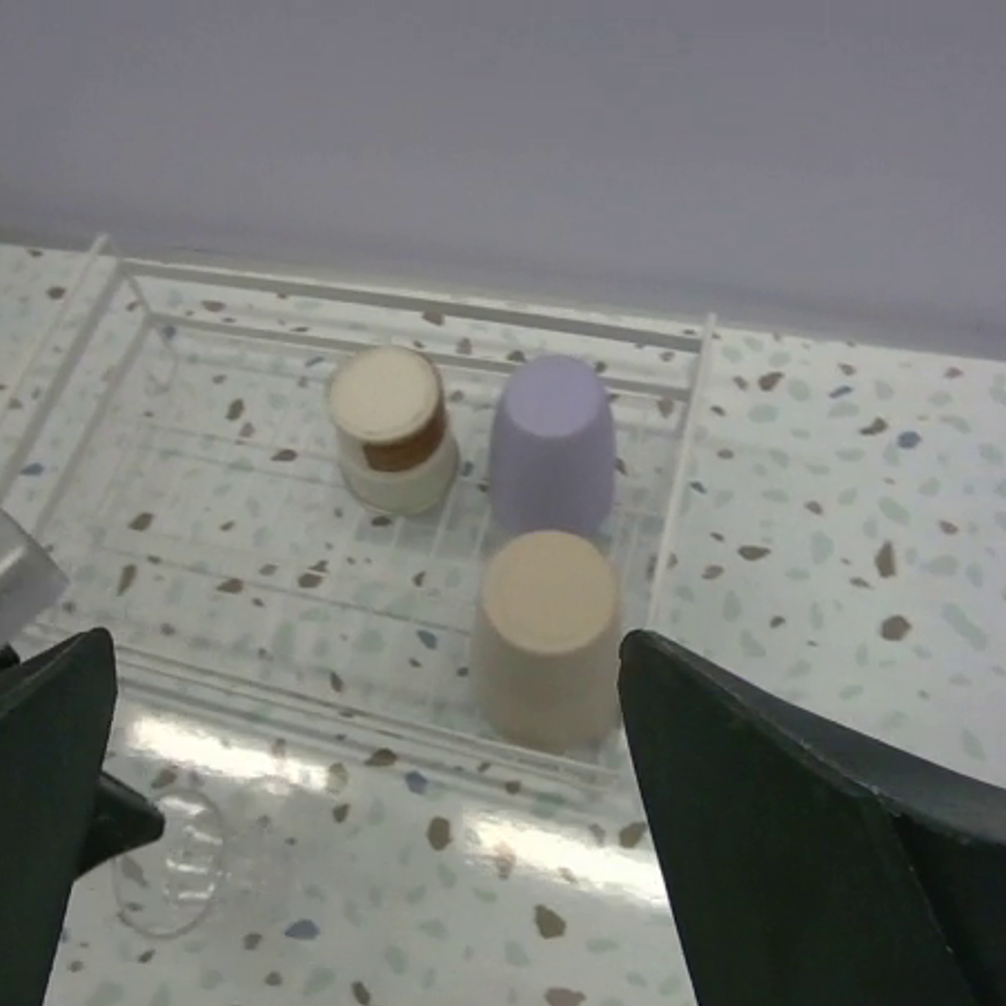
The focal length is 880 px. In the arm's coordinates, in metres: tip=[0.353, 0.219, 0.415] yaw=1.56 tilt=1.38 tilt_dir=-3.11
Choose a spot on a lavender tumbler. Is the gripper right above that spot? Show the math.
Lavender tumbler: at (550, 444)
Going straight down, the gripper lands at: (509, 912)
Offset right in the image ~ 0.046 m
Offset up in the image ~ 0.206 m
Image right, in the arm's axes = (cos(yaw), sin(yaw)) = (cos(1.56), sin(1.56)) = (0.011, 1.000)
Image up, in the arm's axes = (-sin(yaw), cos(yaw)) = (-1.000, 0.011)
Move = offset right * image right + offset up * image up = 0.046 * (0.011, 1.000) + 0.206 * (-1.000, 0.011) = (-0.205, 0.048) m
New position = tip + move = (0.353, 0.219) + (-0.205, 0.048) = (0.148, 0.267) m
Length of the move = sqrt((-0.205)**2 + 0.048**2) = 0.211 m
Lined up (within 0.02 m)? 0.211 >= 0.02, so no
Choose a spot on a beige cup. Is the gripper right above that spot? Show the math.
Beige cup: at (546, 624)
Going straight down, the gripper lands at: (509, 912)
Offset right in the image ~ 0.034 m
Offset up in the image ~ 0.097 m
Image right, in the arm's axes = (cos(yaw), sin(yaw)) = (cos(1.56), sin(1.56)) = (0.011, 1.000)
Image up, in the arm's axes = (-sin(yaw), cos(yaw)) = (-1.000, 0.011)
Move = offset right * image right + offset up * image up = 0.034 * (0.011, 1.000) + 0.097 * (-1.000, 0.011) = (-0.097, 0.035) m
New position = tip + move = (0.353, 0.219) + (-0.097, 0.035) = (0.256, 0.254) m
Length of the move = sqrt((-0.097)**2 + 0.035**2) = 0.103 m
Lined up (within 0.02 m)? 0.103 >= 0.02, so no
